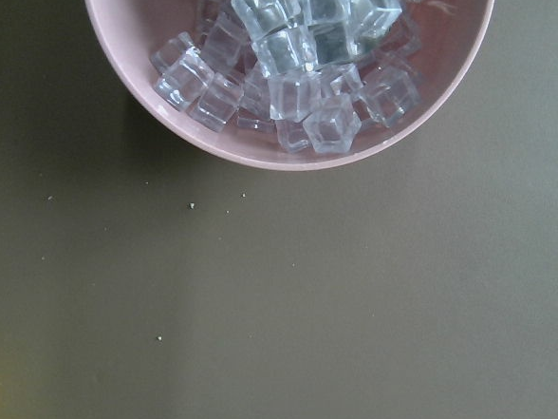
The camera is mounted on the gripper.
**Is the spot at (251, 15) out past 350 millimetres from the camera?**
No

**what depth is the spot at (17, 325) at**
The depth of the spot at (17, 325) is 32.2 centimetres.

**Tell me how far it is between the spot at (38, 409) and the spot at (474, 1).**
As the crow flies, the spot at (38, 409) to the spot at (474, 1) is 39.4 centimetres.

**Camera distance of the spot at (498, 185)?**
From where the picture was taken, the spot at (498, 185) is about 32.4 centimetres away.

